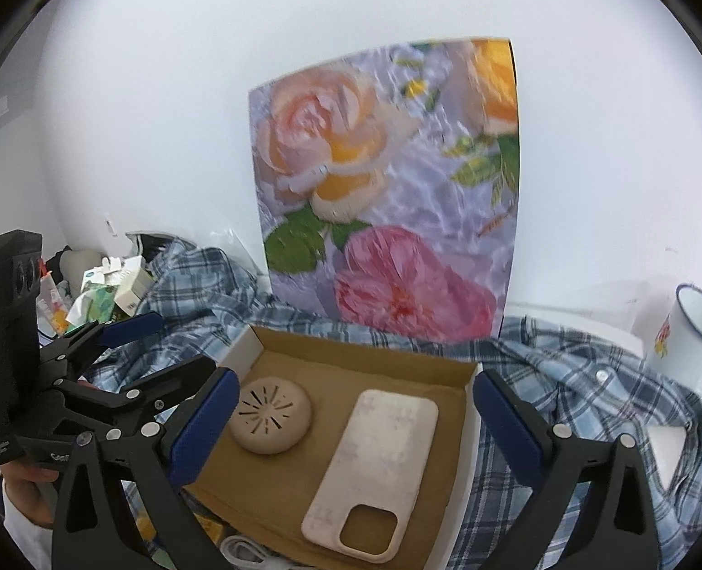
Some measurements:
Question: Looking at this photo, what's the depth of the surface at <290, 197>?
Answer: 29.9 centimeters

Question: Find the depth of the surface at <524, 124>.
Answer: 18.9 centimeters

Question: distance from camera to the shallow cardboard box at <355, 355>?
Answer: 25.0 centimeters

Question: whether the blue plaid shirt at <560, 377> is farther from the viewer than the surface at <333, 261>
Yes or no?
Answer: no

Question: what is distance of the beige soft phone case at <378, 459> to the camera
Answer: 18.0 centimeters

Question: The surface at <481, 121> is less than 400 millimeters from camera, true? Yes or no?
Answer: yes

